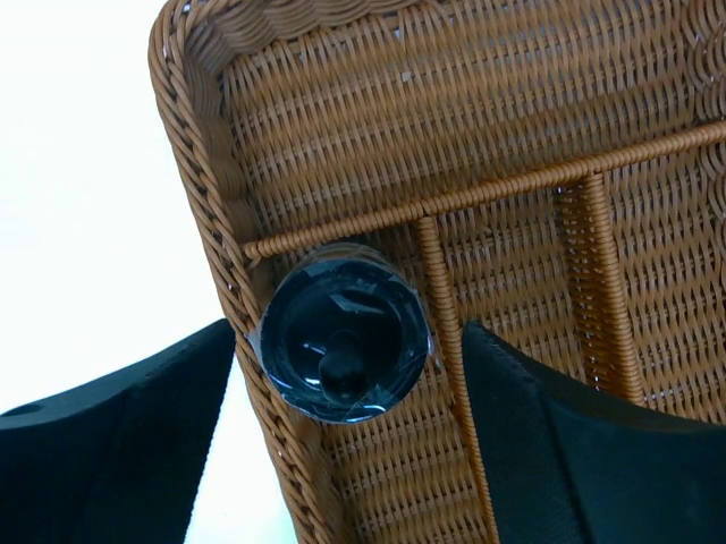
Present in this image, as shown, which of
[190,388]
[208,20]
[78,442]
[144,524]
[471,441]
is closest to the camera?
[78,442]

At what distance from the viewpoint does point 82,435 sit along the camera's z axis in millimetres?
70

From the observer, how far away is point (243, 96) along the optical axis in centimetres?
25.1

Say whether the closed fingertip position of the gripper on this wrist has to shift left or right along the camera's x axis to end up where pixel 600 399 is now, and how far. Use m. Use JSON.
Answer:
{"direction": "right", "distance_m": 0.050}

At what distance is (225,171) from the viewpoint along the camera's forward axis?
229 mm

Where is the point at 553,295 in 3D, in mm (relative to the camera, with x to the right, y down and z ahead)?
(116, 12, 271)

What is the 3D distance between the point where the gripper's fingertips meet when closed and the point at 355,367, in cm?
1.7

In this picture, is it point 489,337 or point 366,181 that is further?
point 366,181

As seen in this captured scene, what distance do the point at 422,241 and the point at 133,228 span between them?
0.586 ft

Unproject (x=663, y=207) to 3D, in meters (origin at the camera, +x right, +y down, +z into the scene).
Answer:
(0.180, -0.041, 0.265)

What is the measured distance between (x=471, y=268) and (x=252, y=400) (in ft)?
0.475

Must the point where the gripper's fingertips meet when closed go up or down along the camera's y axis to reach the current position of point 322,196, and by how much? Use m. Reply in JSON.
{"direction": "up", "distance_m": 0.063}

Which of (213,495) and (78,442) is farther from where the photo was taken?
(213,495)

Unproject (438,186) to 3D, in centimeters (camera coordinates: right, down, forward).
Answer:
(4.4, -5.2, 26.1)

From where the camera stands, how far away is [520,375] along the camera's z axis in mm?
95

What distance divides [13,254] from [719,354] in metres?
0.444

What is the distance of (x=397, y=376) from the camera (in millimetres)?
163

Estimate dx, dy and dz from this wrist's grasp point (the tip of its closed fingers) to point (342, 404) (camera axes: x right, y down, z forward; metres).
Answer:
(-0.002, 0.029, 0.011)

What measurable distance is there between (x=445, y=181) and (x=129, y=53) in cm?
19.9

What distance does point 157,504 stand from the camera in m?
0.094

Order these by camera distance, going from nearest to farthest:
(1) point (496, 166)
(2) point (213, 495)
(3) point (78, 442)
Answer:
1. (3) point (78, 442)
2. (1) point (496, 166)
3. (2) point (213, 495)

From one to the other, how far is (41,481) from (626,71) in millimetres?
309

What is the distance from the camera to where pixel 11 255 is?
274 millimetres

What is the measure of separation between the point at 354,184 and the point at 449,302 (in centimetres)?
9.1

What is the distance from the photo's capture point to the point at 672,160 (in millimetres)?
261

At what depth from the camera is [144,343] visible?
28.2 cm
